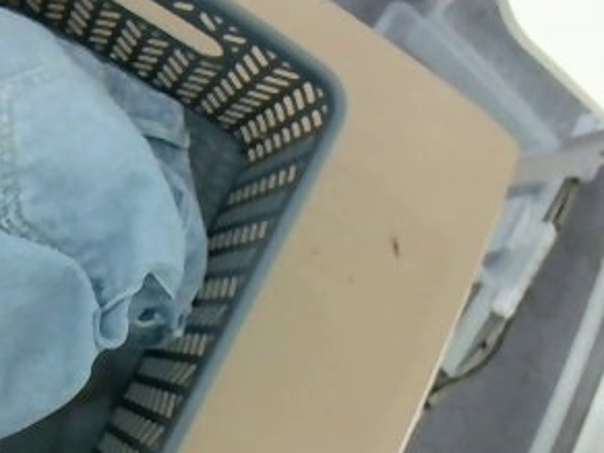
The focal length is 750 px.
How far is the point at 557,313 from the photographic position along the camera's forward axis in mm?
1757

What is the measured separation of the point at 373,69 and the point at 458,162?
0.316ft

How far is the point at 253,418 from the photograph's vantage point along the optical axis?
0.48 meters

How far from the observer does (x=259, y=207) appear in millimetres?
416

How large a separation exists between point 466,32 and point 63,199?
1.47m

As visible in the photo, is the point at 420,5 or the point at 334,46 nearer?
the point at 334,46

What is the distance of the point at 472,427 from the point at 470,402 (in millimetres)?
56

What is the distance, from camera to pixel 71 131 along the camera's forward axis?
31.3 cm

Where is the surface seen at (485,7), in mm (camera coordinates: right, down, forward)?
(432, -514, 1676)

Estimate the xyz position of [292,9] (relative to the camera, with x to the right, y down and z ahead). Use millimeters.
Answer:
(-4, -158, 534)

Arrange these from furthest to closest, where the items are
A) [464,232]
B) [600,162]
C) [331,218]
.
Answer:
1. [600,162]
2. [464,232]
3. [331,218]

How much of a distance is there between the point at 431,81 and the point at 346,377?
23.6cm

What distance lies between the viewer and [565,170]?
0.98 metres

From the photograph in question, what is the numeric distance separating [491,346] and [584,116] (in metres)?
0.63

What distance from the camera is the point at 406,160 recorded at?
21.87 inches

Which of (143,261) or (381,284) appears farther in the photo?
(381,284)

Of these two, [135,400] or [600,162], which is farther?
[600,162]

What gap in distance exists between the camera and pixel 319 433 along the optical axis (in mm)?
500

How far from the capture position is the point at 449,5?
161.5cm

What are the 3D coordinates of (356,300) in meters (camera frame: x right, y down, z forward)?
(0.039, 0.051, 0.523)

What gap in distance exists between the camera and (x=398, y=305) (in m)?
0.54

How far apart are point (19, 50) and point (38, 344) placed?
0.441ft

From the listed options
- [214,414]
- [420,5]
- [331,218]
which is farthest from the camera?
[420,5]
